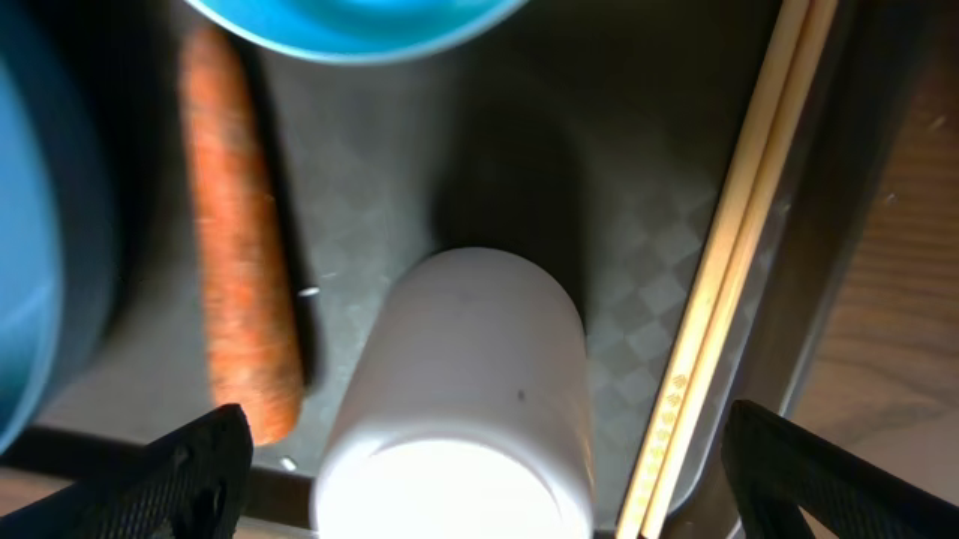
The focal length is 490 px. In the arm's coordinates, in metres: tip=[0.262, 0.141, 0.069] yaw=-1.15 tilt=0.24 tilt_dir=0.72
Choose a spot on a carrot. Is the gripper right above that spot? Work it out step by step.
Carrot: at (247, 304)
Going straight down, the gripper lands at: (474, 445)
Gap right in the image ≈ -0.075 m
Gap up in the image ≈ 0.011 m
Image right, in the arm's axes = (cos(yaw), sin(yaw)) = (cos(-1.15), sin(-1.15)) = (0.408, -0.913)
Image up, in the arm's axes = (-sin(yaw), cos(yaw)) = (0.913, 0.408)
Move = gap right × image right + gap up × image up = -0.075 × (0.408, -0.913) + 0.011 × (0.913, 0.408) = (-0.021, 0.073) m
New position = tip + move = (0.262, 0.141) + (-0.021, 0.073) = (0.241, 0.214) m
Distance to move = √((-0.021)² + 0.073²) = 0.076 m
Lined up (within 0.02 m)? 0.076 ≥ 0.02, so no
